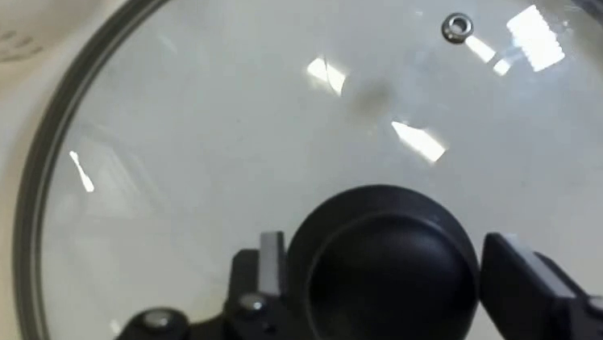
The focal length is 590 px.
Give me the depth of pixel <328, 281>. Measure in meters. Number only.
0.148
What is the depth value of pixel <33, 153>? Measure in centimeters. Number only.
21.1
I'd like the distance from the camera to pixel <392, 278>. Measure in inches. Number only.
5.9
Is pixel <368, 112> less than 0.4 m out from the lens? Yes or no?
yes
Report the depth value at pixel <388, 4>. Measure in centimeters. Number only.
21.3
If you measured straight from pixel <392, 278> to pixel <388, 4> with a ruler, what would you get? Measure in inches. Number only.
4.2
